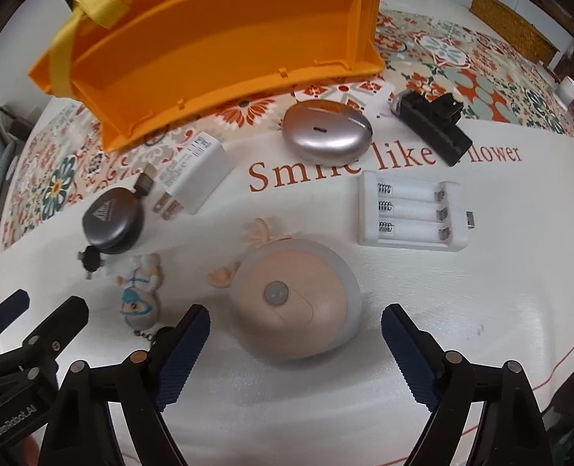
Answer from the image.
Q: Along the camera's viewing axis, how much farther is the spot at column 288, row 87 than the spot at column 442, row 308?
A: about 0.068 meters
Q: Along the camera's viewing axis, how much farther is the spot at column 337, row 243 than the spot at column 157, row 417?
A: about 0.106 meters
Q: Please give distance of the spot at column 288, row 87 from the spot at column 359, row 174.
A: about 0.113 meters
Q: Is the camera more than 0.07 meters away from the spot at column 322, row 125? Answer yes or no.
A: yes
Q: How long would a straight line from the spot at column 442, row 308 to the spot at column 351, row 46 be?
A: about 0.214 meters
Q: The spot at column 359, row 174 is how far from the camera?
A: about 0.162 meters
